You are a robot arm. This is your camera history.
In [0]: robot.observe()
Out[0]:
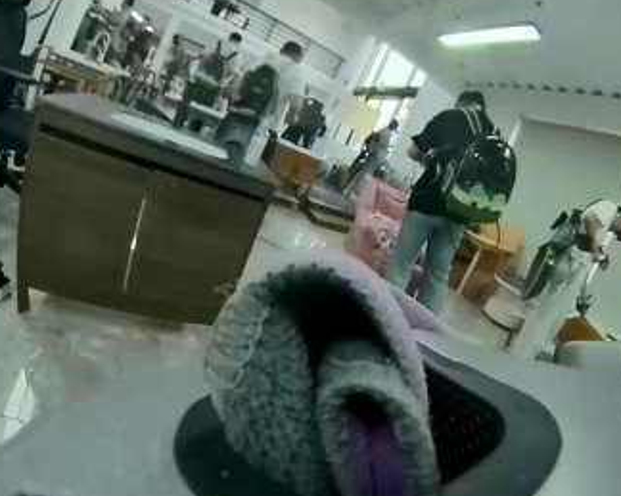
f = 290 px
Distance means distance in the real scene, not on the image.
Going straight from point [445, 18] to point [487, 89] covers 1.80 m.
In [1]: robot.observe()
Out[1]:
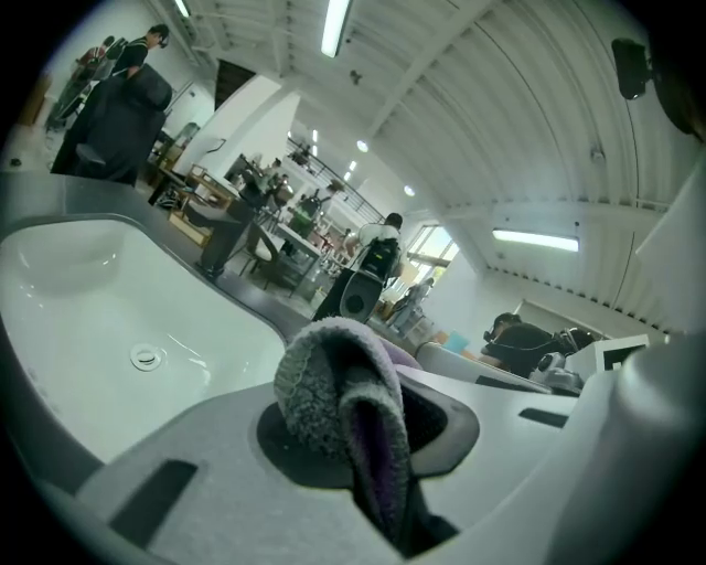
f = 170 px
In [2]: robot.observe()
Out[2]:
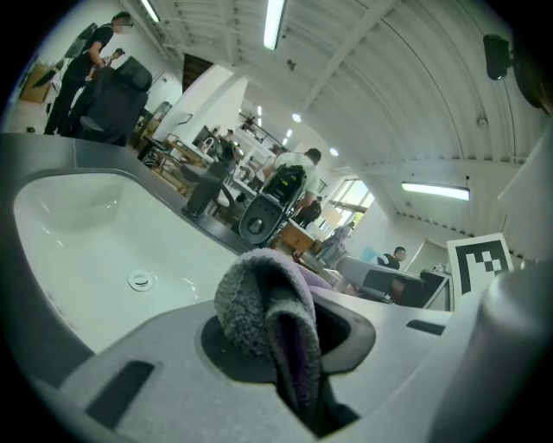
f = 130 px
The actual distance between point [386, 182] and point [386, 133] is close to 1.46 m.
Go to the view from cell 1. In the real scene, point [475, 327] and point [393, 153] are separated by 3.80 m, point to point.
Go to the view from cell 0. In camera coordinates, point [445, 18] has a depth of 2.39 m.
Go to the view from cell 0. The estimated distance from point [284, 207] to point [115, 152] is 2.96 m.
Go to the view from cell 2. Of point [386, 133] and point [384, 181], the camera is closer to point [386, 133].
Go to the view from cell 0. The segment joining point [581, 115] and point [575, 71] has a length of 0.69 m.
